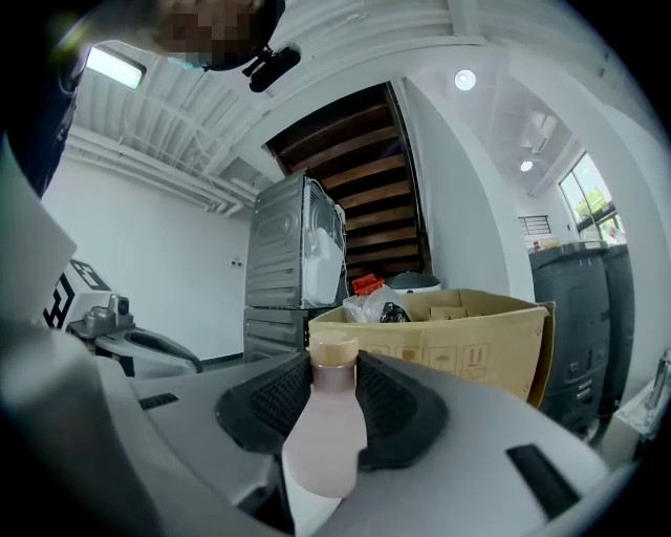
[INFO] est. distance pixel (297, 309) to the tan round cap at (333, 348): 26.8 inches
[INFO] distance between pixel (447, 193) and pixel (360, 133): 40.5 inches
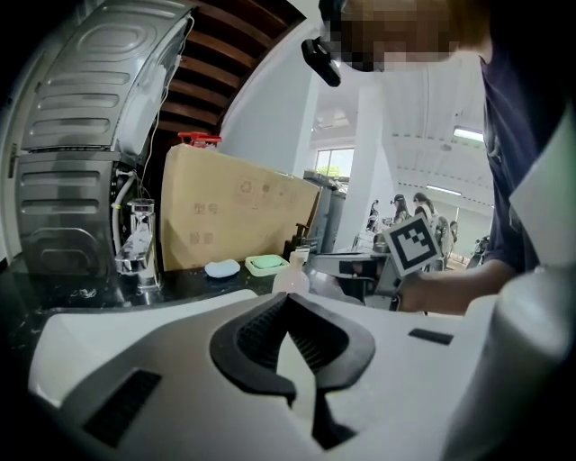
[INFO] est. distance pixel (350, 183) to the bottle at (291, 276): 55.2 inches
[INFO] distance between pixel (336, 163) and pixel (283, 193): 152.6 inches
